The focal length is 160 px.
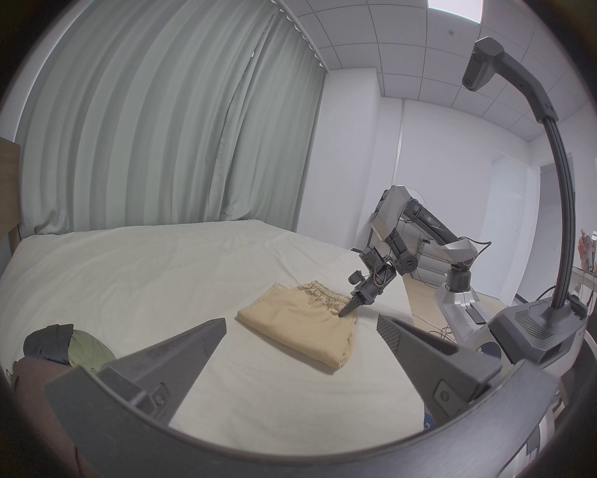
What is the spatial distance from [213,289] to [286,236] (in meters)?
0.878

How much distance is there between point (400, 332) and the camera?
0.074m

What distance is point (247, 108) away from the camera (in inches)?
45.48

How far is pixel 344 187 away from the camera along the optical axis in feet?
6.764

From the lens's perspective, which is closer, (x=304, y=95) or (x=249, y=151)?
(x=249, y=151)

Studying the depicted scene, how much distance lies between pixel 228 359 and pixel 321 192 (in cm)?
217.0

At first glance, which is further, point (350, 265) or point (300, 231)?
point (300, 231)

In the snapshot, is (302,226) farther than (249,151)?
Yes

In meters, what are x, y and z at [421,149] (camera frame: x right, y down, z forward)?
(2.012, -1.464, 2.018)

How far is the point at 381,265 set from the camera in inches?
17.09

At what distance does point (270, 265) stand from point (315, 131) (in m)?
2.196

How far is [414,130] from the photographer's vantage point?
1996 millimetres

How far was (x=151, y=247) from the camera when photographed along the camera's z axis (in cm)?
55.9

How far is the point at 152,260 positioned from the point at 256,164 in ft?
4.302

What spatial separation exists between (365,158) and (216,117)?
183.5 centimetres

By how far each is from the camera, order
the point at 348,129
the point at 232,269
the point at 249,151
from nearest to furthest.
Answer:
the point at 232,269, the point at 249,151, the point at 348,129

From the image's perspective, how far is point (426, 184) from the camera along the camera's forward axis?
208.7 cm

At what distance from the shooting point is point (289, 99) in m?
1.486

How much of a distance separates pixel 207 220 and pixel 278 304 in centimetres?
117.3

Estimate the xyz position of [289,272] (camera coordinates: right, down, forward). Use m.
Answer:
(-0.038, 0.135, 0.661)

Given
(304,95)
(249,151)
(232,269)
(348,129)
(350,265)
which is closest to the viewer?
(232,269)

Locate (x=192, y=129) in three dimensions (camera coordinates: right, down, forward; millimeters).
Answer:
(-747, -780, 879)

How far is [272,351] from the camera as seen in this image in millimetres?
289
